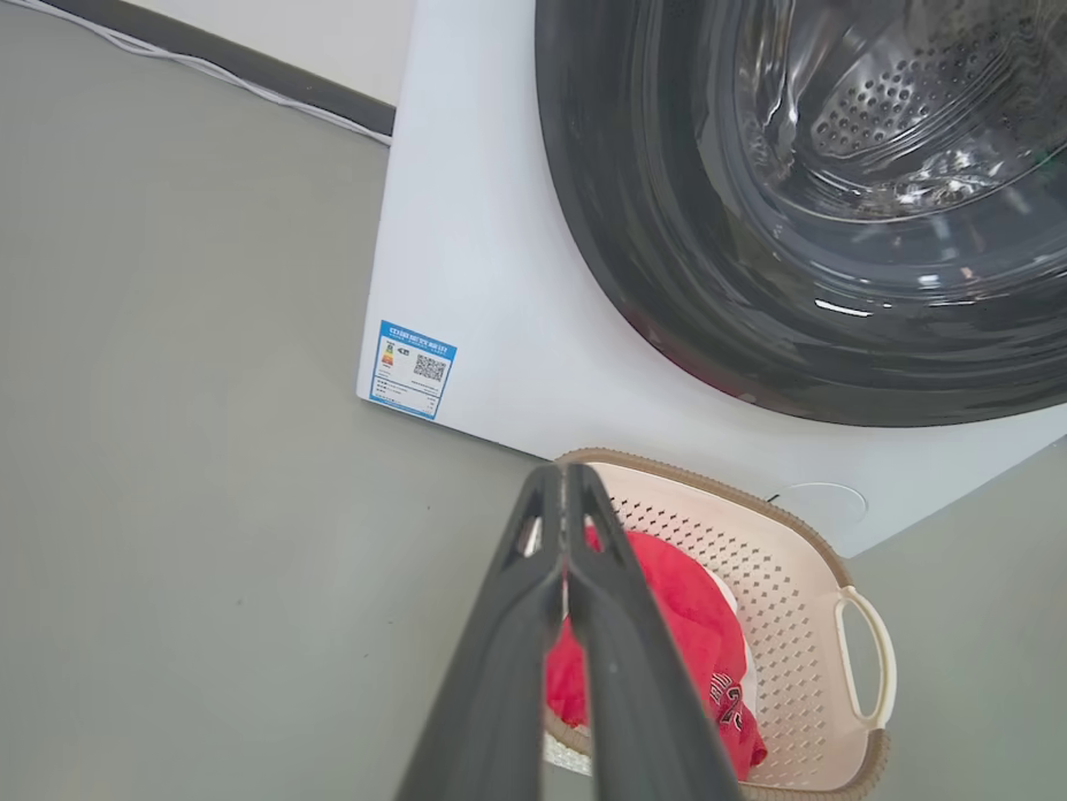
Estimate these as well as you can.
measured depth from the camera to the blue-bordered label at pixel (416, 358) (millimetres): 573
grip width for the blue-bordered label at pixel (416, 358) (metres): 0.076
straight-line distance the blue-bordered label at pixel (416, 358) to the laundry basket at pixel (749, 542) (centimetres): 38.0
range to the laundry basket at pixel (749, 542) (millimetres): 559
